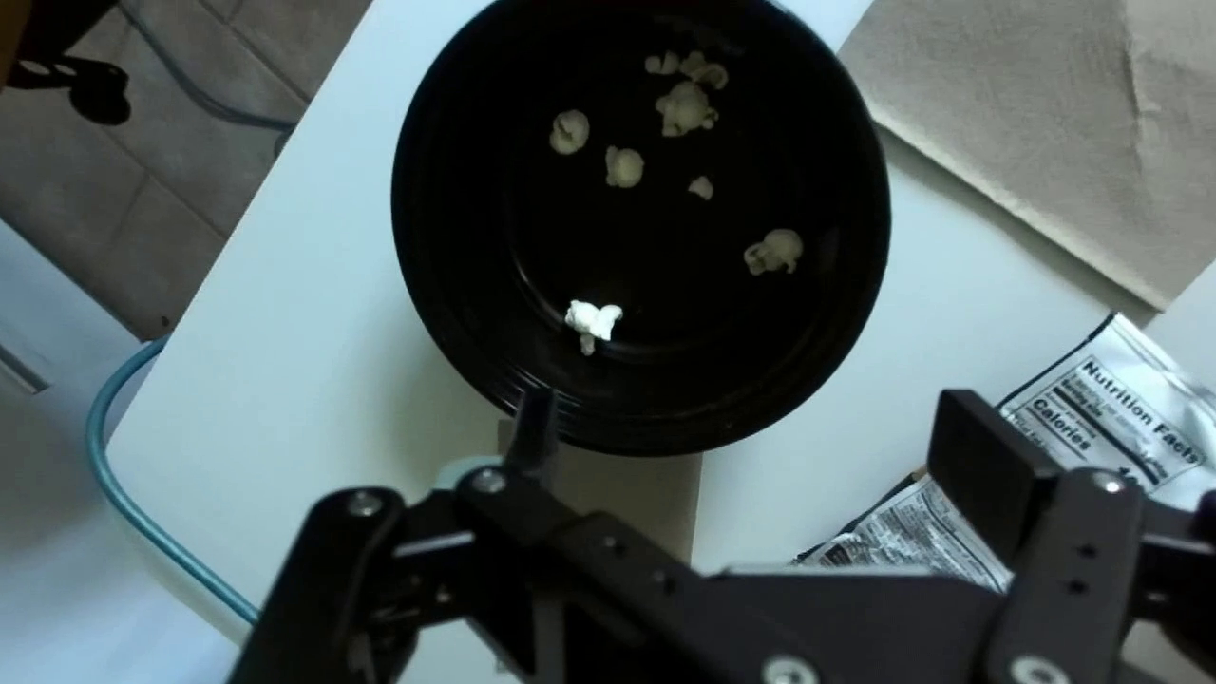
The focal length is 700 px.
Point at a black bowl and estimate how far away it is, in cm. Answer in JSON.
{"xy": [525, 238], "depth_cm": 31.3}
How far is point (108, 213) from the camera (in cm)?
133.9
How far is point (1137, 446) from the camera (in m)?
0.256
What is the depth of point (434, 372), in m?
0.357
